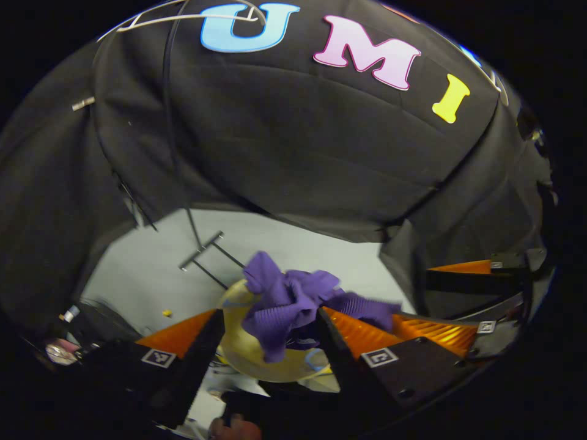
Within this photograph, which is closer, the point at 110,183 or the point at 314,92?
the point at 314,92

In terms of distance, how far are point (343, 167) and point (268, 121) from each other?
34.1 centimetres

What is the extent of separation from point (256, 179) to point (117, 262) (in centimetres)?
105.2

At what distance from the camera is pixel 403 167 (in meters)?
0.65

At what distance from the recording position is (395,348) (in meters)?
0.07

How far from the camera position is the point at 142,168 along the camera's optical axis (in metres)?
0.70

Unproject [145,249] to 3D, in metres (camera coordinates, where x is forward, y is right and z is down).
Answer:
(0.912, -0.879, 0.201)

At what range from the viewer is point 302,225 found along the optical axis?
1.04 metres

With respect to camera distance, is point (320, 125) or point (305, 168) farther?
point (305, 168)

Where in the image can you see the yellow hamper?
(251, 357)

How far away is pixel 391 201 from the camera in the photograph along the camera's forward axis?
80.8 centimetres

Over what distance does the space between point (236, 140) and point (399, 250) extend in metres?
0.87

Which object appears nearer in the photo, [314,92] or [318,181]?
[314,92]

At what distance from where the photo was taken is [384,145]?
600mm

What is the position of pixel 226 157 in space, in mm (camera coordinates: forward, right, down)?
(721, -265, -291)

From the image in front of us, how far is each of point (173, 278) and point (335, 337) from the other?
1.01 metres

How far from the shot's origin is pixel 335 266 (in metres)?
0.95

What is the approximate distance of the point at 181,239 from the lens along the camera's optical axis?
975 millimetres
